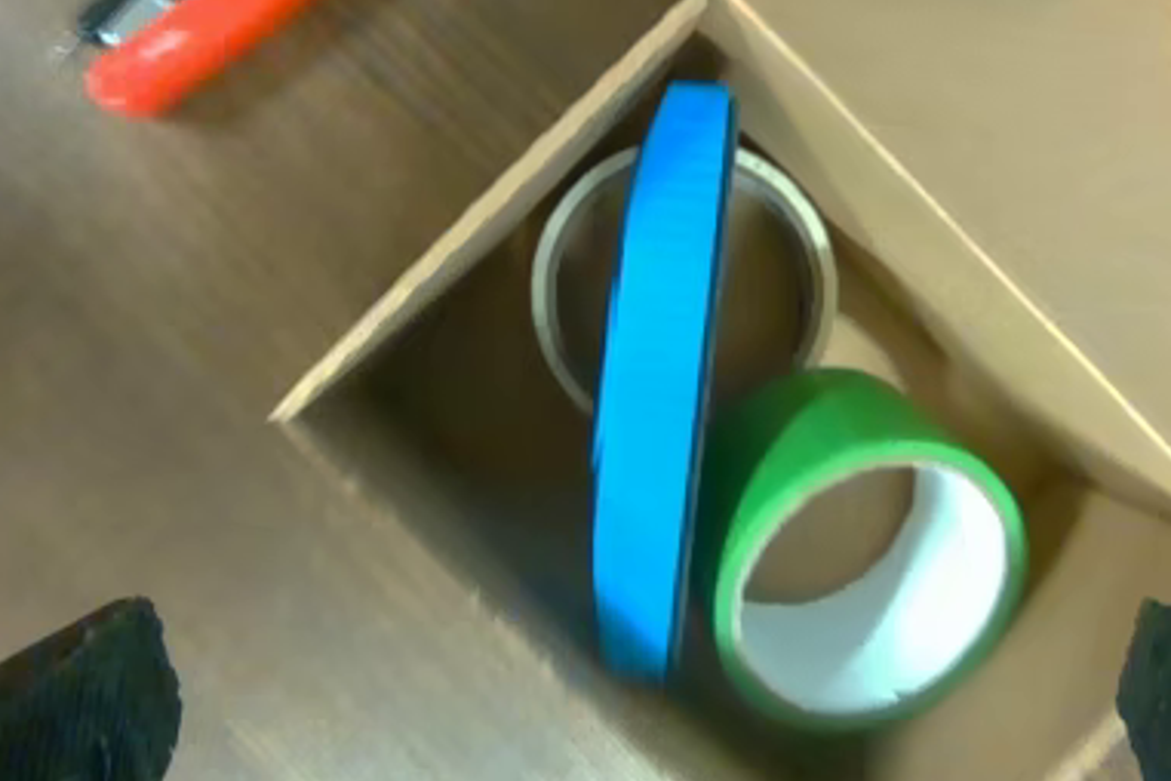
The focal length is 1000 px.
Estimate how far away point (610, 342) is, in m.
0.240
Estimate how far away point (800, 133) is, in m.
0.257
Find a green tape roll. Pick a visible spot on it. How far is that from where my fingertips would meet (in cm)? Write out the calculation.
Where the fingertips would meet: at (656, 652), depth ≈ 9.5 cm
Green tape roll: at (840, 659), depth ≈ 29.4 cm
Ahead = object depth − fingertip depth = 29.4 − 9.5 = 19.9 cm
Right of the fingertips ≈ 5.4 cm
Down from the fingertips ≈ 7.6 cm
Distance = √(ahead² + right² + down²) = √(19.9² + 5.4² + 7.6²) = 22.0 cm
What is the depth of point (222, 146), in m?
0.305
